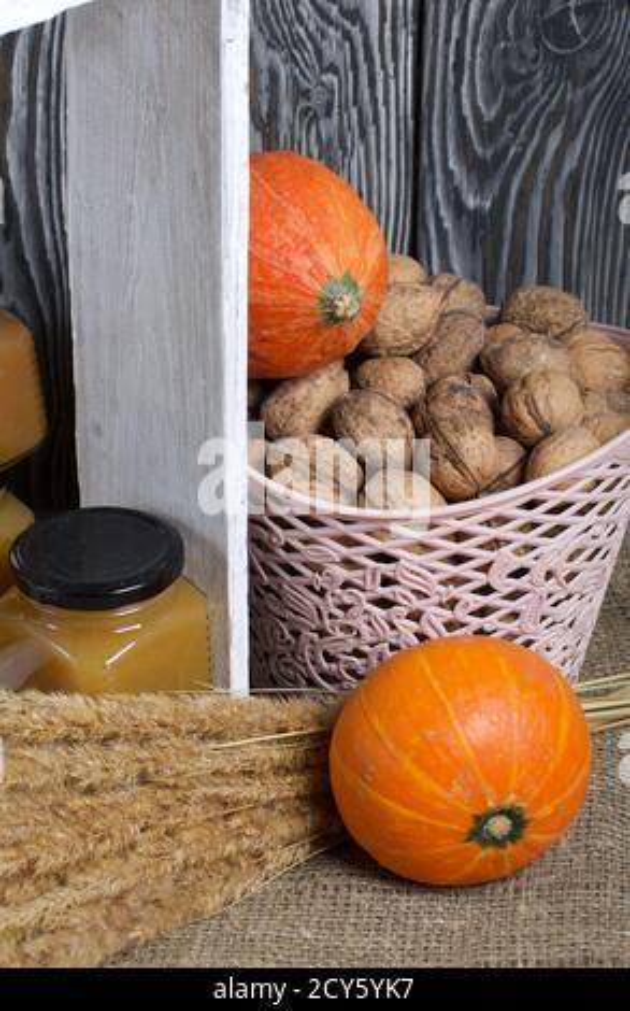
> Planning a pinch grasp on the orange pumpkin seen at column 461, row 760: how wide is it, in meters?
around 0.097 m
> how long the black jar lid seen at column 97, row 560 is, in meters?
around 0.066 m
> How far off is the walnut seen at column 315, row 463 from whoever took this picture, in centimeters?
around 96.5 cm
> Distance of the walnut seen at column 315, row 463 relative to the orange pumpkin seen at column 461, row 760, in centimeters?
around 14.8 cm
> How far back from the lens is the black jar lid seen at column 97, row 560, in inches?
around 36.0 in
